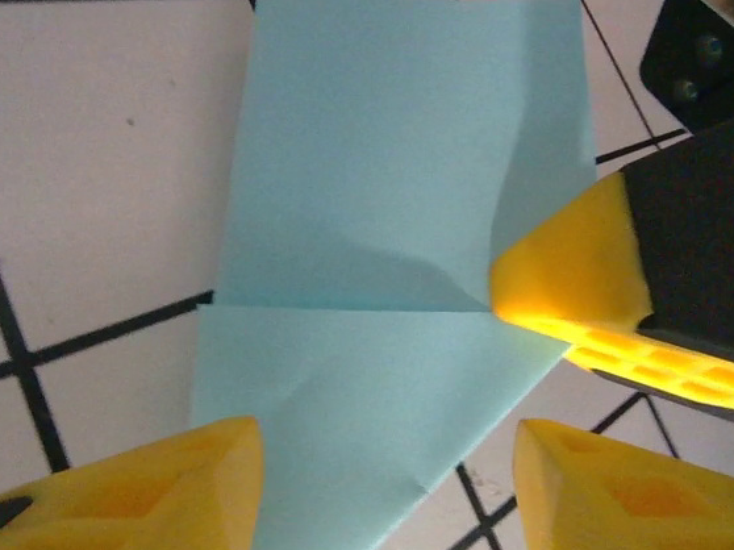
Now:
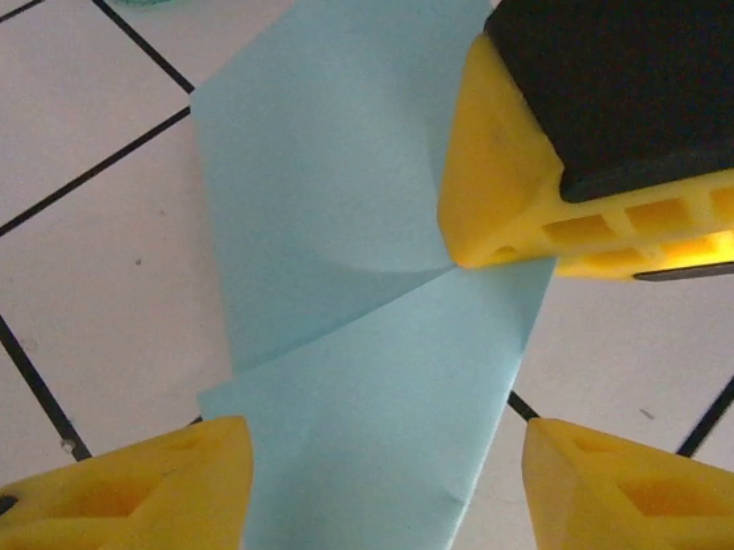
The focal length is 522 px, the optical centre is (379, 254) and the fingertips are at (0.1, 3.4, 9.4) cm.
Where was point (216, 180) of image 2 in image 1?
[262, 98]
